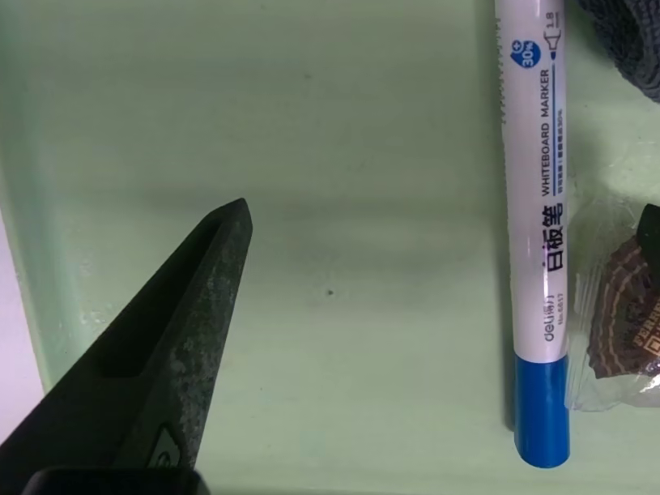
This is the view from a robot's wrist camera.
<question>How far are the surface at <512, 135> and the surface at <40, 172> from each other in inches? Round it. Reply in plain English.</question>
<answer>The straight-line distance between the surface at <512, 135> and the surface at <40, 172> is 5 in.</answer>
<question>Say how far the surface at <406, 164> is from the surface at <449, 85>. In inches, please. Round it. Reply in plain English.</question>
<answer>The straight-line distance between the surface at <406, 164> and the surface at <449, 85> is 1 in.</answer>
<question>Please give distance of the surface at <434, 100> from the surface at <145, 15>. In inches, please. Round it. Reply in plain English.</question>
<answer>The surface at <434, 100> and the surface at <145, 15> are 3 in apart.</answer>
<question>How much distance separates the camera from the white whiteboard marker at pixel <536, 206> in inches? Round it. Reply in plain English.</question>
<answer>The scene depth at the white whiteboard marker at pixel <536, 206> is 5 in.</answer>
<question>The surface at <406, 164> is how far from the camera in inches? Round it. Reply in plain English.</question>
<answer>As far as I can tell, the surface at <406, 164> is 6 in from the camera.</answer>
<question>If I'm looking through this camera, how far away is the surface at <434, 100> in inches? Round it. Reply in plain English.</question>
<answer>In camera coordinates, the surface at <434, 100> has a depth of 5 in.</answer>
<question>Quick one: the surface at <479, 57> or the surface at <40, 172>, which is farther out from the camera? Reply in plain English.</question>
<answer>Of the surface at <40, 172> and the surface at <479, 57>, the camera is farther from the surface at <40, 172>.</answer>
